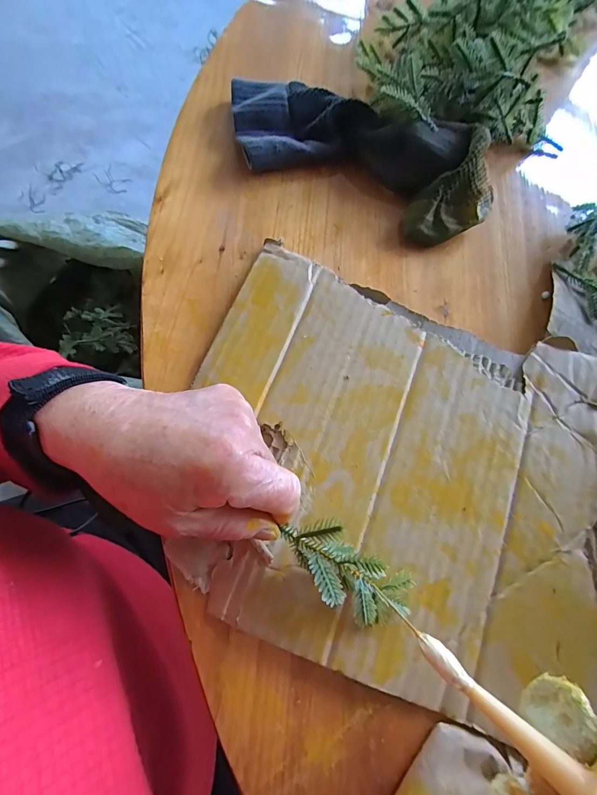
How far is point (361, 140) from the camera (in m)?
0.293
